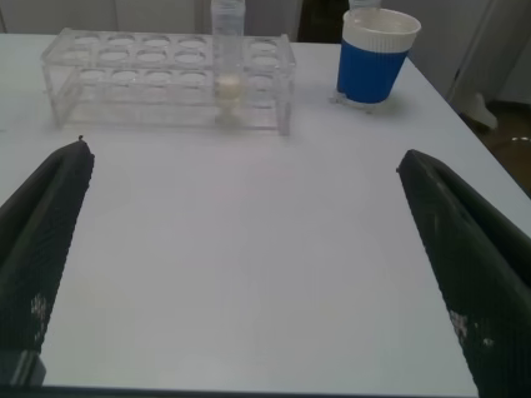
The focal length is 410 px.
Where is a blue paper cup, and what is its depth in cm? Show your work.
Pixel: (380, 29)
Edges: (374, 104), (383, 9)
Apparent size = sqrt((383 - 374)^2 + (104 - 9)^2) = 95 px
True size: about 9.9 cm
Distance from the camera = focal length * true size / apparent size = 410 * 9.9 / 95 = 42.7 cm
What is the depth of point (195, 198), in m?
0.337
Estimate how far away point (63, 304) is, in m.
0.261
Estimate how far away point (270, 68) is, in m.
0.386
